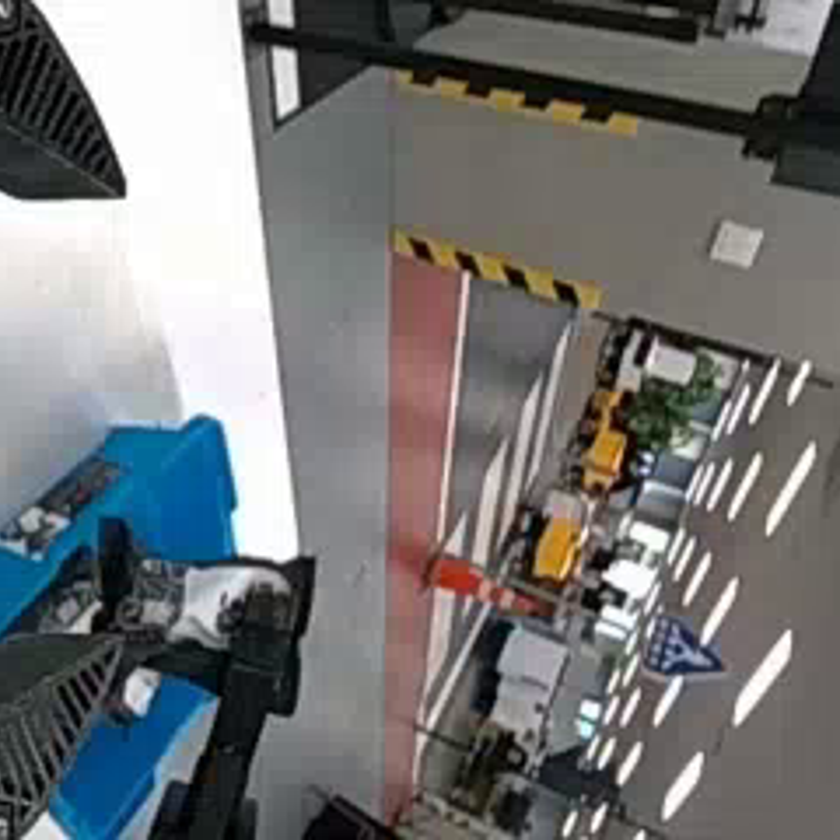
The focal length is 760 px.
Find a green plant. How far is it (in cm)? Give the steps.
Pixel: (659, 411)
Edges: (643, 386), (692, 412)
Size in pixels = √((692 − 643)² + (412 − 386)²) = 55 px
True size ≈ 78.9 cm
Depth = focal length × true size ÷ size in pixels = 760 × 78.9 ÷ 55 = 1090.3 cm
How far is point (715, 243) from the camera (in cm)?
231.3
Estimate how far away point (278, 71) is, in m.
1.886
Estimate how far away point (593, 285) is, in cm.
258.1
